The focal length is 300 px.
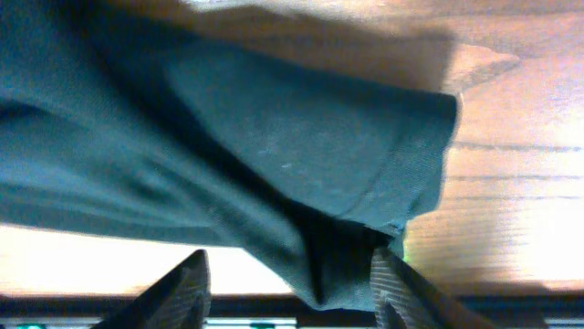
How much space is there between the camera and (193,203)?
168 millimetres

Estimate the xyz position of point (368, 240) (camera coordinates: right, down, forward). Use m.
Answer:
(0.048, 0.047, 0.180)

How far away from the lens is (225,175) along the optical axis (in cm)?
15.0

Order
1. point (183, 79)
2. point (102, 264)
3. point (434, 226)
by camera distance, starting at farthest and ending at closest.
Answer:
point (102, 264)
point (434, 226)
point (183, 79)

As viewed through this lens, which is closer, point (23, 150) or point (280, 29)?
point (280, 29)

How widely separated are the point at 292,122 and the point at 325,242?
8.3 centimetres

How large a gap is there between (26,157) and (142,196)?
6.1cm

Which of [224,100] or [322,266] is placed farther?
[322,266]

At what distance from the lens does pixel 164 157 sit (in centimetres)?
14.3

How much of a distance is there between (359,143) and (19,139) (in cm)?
17.0

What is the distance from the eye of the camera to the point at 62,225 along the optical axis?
210mm

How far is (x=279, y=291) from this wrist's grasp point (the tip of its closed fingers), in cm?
18.5

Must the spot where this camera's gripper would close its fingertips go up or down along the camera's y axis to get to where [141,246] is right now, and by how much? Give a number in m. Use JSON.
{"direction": "down", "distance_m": 0.031}

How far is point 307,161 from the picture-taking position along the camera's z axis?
0.142m

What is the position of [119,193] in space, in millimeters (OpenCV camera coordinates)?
(-98, 17, 170)

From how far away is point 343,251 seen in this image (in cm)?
17.9

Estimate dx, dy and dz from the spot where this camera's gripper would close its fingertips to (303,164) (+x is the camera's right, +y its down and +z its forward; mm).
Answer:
(7, -34, 49)

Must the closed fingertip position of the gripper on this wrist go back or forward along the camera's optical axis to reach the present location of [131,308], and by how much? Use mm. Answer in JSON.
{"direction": "back", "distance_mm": 33}

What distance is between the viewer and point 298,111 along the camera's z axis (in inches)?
5.06

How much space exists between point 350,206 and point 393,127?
5.2 cm

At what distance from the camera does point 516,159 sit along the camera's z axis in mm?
166

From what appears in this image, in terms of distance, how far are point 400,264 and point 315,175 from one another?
7.2 cm

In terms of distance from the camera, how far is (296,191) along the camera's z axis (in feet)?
0.513

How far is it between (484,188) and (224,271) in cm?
20.2

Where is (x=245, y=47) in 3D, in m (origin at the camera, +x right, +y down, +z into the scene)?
(-0.020, -0.054, 0.136)

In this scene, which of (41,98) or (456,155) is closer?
(41,98)

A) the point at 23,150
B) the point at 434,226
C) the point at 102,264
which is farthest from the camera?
the point at 102,264
